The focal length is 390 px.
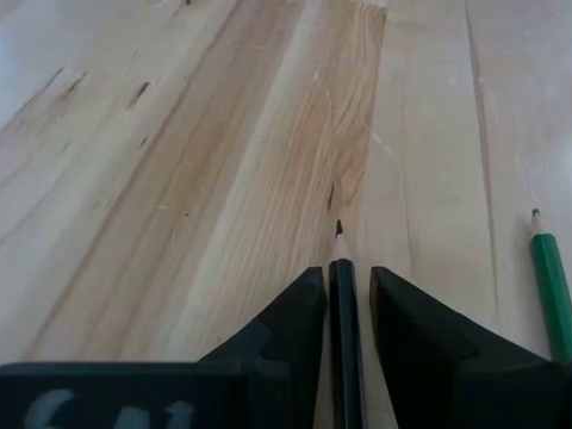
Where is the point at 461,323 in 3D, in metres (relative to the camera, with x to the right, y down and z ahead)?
(0.031, 0.019, 0.065)

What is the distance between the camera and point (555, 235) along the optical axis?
0.10 m

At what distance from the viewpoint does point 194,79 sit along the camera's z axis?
4.77 inches

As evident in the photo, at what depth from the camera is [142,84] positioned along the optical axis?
0.398 feet

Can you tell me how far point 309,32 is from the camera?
13.4cm

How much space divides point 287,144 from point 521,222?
2.57 inches

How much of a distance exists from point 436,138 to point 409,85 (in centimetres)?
2.3

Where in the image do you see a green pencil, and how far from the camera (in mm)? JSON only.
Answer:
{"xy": [553, 292], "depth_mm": 84}

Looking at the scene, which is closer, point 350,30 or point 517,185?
point 517,185

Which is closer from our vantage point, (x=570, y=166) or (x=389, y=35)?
(x=570, y=166)

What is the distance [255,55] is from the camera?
127mm

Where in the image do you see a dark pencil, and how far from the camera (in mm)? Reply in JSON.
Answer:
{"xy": [343, 298], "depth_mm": 85}

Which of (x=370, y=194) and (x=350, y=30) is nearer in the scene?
(x=370, y=194)

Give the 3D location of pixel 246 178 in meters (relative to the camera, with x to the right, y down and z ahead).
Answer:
(-0.010, -0.010, 0.102)

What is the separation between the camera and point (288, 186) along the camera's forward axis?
3.99 inches

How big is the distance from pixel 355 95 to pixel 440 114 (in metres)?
0.03

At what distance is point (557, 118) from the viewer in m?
0.12

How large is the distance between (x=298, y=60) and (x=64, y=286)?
0.307ft

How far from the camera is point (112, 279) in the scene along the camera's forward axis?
0.09 meters
